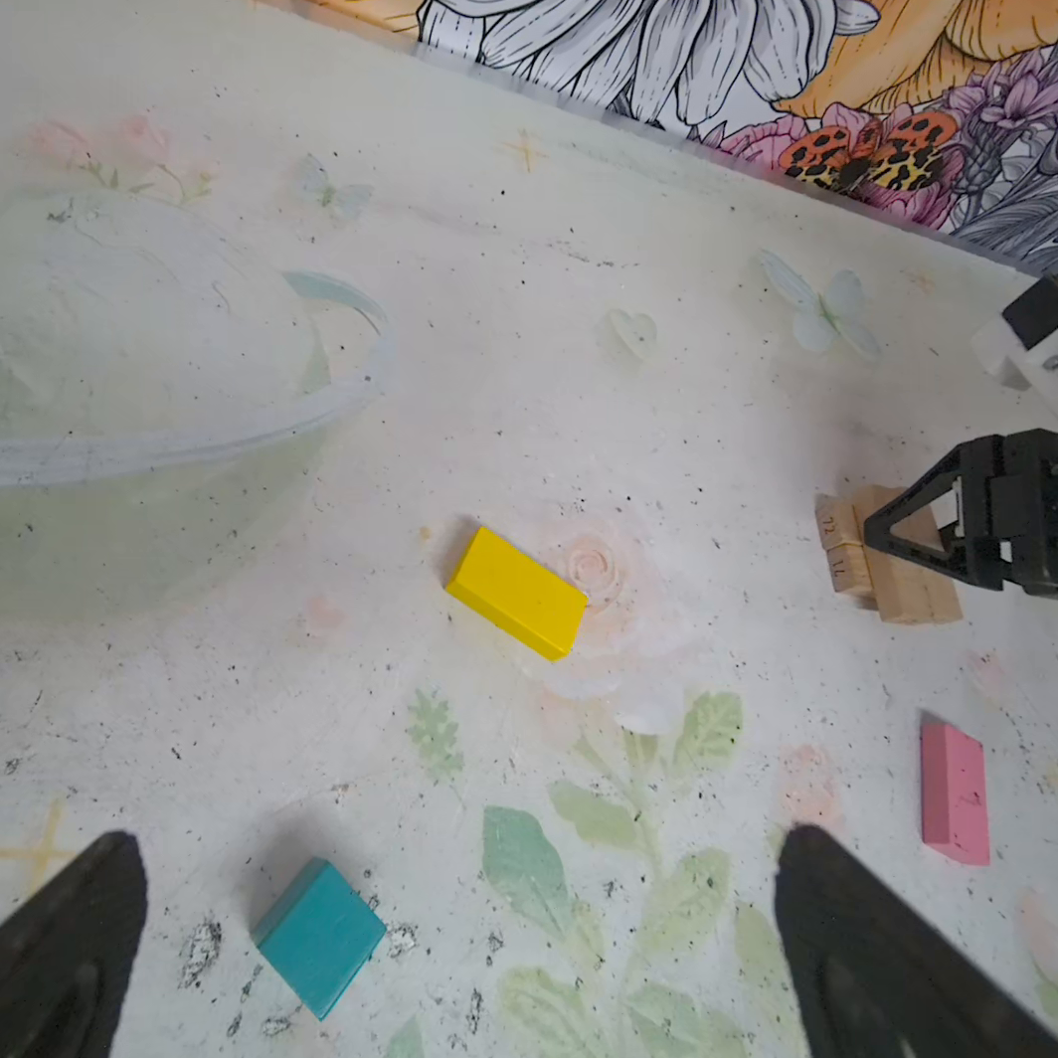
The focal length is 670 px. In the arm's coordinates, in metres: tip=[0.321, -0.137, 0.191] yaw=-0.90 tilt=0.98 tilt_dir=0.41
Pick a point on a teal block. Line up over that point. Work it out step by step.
Teal block: pixel (321, 936)
Going straight down, the gripper lands at: (283, 862)
Gap right in the image: about 0.011 m
Gap up in the image: about -0.019 m
Image right, in the arm's axes = (cos(yaw), sin(yaw)) = (cos(-0.90), sin(-0.90)) = (0.622, -0.783)
Image up, in the arm's axes = (-sin(yaw), cos(yaw)) = (0.783, 0.622)
Move = gap right * image right + gap up * image up = 0.011 * (0.622, -0.783) + (-0.019) * (0.783, 0.622) = (-0.008, -0.020) m
New position = tip + move = (0.321, -0.137) + (-0.008, -0.020) = (0.313, -0.157) m
Length of the move = sqrt((-0.008)^2 + (-0.020)^2) = 0.022 m
Lined up already (within 0.02 m)? 0.022 >= 0.02, so no
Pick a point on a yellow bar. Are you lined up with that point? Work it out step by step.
Yellow bar: pixel (517, 593)
Going straight down, the gripper lands at: (283, 862)
Gap right in the image: about 0.090 m
Gap up in the image: about 0.100 m
Image right, in the arm's axes = (cos(yaw), sin(yaw)) = (cos(-0.90), sin(-0.90)) = (0.622, -0.783)
Image up, in the arm's axes = (-sin(yaw), cos(yaw)) = (0.783, 0.622)
Move = gap right * image right + gap up * image up = 0.090 * (0.622, -0.783) + 0.100 * (0.783, 0.622) = (0.134, -0.008) m
New position = tip + move = (0.321, -0.137) + (0.134, -0.008) = (0.455, -0.145) m
Length of the move = sqrt(0.134^2 + (-0.008)^2) = 0.134 m
Lined up (within 0.02 m)? 0.134 >= 0.02, so no
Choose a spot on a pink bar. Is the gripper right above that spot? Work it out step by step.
Pink bar: pixel (955, 793)
Going straight down, the gripper lands at: (283, 862)
Gap right in the image: about 0.341 m
Gap up in the image: about 0.024 m
Image right, in the arm's axes = (cos(yaw), sin(yaw)) = (cos(-0.90), sin(-0.90)) = (0.622, -0.783)
Image up, in the arm's axes = (-sin(yaw), cos(yaw)) = (0.783, 0.622)
Move = gap right * image right + gap up * image up = 0.341 * (0.622, -0.783) + 0.024 * (0.783, 0.622) = (0.231, -0.252) m
New position = tip + move = (0.321, -0.137) + (0.231, -0.252) = (0.552, -0.389) m
Length of the move = sqrt(0.231^2 + (-0.252)^2) = 0.342 m
Lined up (within 0.02 m)? 0.342 >= 0.02, so no
